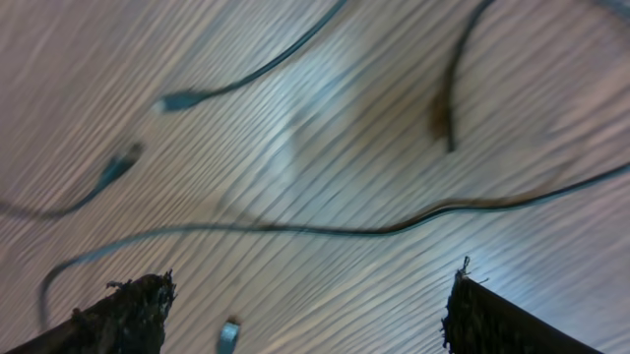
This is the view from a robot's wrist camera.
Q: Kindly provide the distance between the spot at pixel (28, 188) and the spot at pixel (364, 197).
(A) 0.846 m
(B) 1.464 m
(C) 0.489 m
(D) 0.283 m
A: (D) 0.283 m
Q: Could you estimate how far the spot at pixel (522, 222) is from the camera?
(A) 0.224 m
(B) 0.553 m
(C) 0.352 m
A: (A) 0.224 m
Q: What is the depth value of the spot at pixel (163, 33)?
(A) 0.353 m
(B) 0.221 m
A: (B) 0.221 m
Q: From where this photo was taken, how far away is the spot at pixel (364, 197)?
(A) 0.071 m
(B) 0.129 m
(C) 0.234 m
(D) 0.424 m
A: (C) 0.234 m
